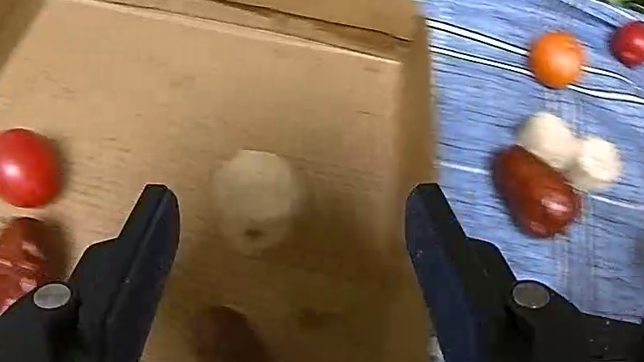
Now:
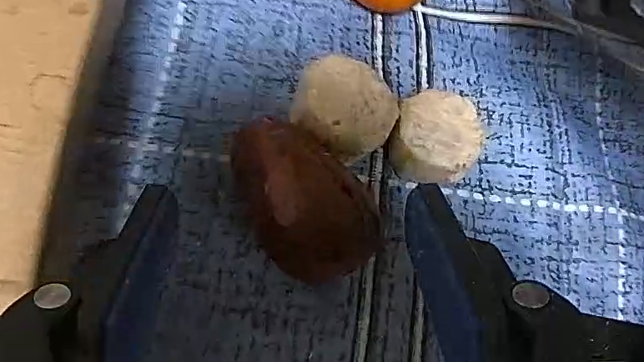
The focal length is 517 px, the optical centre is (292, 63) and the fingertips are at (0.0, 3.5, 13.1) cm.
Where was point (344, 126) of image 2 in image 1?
[554, 156]
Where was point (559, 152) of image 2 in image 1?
out of view
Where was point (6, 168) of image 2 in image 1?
[346, 178]
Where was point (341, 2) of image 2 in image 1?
[529, 79]
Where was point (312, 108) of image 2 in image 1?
[535, 145]
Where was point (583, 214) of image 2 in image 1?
out of view
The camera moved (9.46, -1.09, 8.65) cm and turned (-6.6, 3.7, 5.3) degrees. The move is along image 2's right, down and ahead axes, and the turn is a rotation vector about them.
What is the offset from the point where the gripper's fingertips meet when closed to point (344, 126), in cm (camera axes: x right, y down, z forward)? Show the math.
Match in image 1: (554, 156)
Lens distortion: too large to triangulate
Depth by eye: about 13.5 cm
Right of the camera = (x - centre x) * depth / focal length = (344 - 292) * 13.5 / 517 = 1.4 cm
Down from the camera = (y - centre y) * depth / focal length = (126 - 63) * 13.5 / 517 = 1.6 cm
Offset = (right, down, depth) - fingertips = (1.4, 1.6, 13.5) - (0.0, 3.5, 13.1) = (1.4, -1.9, 0.4) cm
If I closed now, would that point be between the fingertips? maybe
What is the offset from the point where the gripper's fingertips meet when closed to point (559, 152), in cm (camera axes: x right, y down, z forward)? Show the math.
Match in image 1: out of view, so can't triangulate
Depth by eye: about 15.5 cm
Right of the camera: about 9.0 cm
Down from the camera: about 3.0 cm
Offset = (right, down, depth) - fingertips = (9.0, 3.0, 15.5) - (0.0, 3.5, 13.1) = (9.0, -0.5, 2.4) cm
If I closed now, would that point be between the fingertips? no
